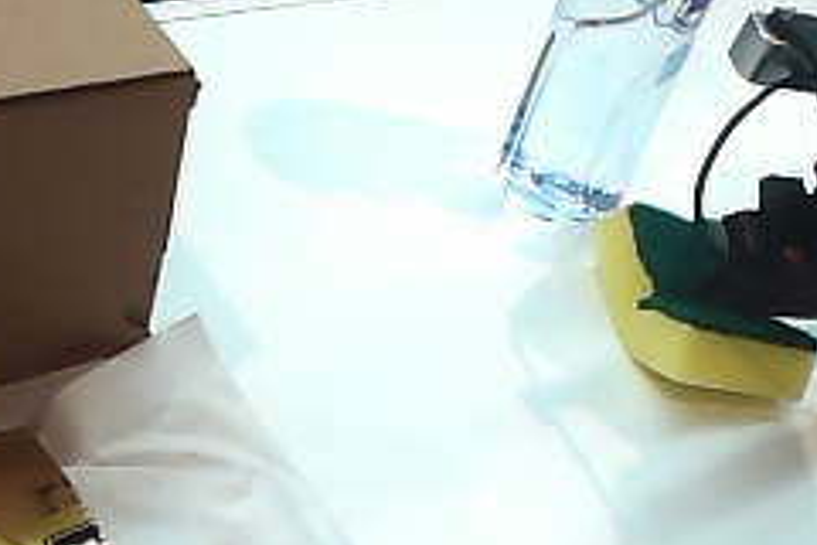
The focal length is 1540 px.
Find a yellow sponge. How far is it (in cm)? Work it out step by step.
Position in the image: (706, 345)
Opposite edges: (599, 229), (775, 399)
Span in pixels = √((775 - 599)² + (399 - 229)²) = 245 px
True span ≈ 10.5 cm
Distance from the camera = focal length · true span / span in pixels = 1540 · 10.5 / 245 = 66.0 cm
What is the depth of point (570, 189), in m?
0.70
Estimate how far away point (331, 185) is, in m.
0.67
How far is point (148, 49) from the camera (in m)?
0.41
